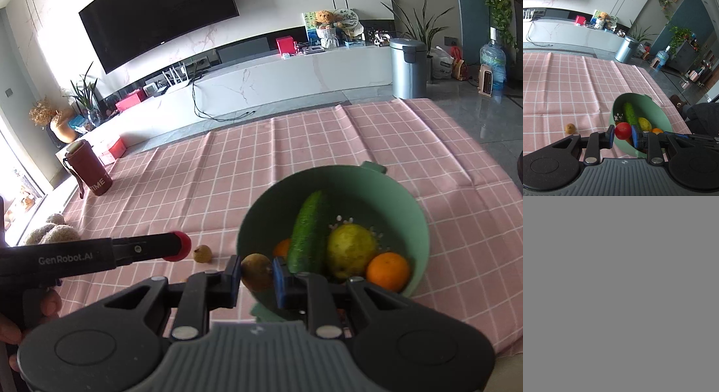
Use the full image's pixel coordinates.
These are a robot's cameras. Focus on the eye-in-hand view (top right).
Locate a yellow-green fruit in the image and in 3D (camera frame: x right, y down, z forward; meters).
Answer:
[644,124], at (0.065, 0.072, 0.298)

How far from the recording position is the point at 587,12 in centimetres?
130.8

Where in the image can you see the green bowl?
[660,112]

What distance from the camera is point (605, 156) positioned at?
0.247 metres

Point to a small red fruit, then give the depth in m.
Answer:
[623, 130], 0.135 m

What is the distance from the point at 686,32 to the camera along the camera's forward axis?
205.1 centimetres

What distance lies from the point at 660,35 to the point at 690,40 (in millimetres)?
970

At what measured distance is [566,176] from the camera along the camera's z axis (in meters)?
0.042

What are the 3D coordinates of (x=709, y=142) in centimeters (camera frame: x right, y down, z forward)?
(15.2, 7.5, 13.7)

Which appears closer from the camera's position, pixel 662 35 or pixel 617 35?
pixel 617 35

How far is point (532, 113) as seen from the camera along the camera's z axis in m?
0.223

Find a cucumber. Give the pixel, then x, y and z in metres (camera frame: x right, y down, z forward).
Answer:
(630,113), at (0.025, 0.041, 0.294)

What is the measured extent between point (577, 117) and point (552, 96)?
102 mm

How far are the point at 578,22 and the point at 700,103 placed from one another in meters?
1.768

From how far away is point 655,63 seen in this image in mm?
2134

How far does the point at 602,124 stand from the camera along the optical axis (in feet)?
1.008

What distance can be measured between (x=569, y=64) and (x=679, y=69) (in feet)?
10.947

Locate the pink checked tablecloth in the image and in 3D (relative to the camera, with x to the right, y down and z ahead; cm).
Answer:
(563, 90), at (-18.3, -2.4, 32.7)

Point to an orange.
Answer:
(656, 130)

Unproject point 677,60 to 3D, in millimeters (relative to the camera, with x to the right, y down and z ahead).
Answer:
(1511, -1016, 2613)

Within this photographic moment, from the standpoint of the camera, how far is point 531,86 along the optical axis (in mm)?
270

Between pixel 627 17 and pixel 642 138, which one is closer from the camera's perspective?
pixel 642 138

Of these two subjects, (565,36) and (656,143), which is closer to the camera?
(656,143)
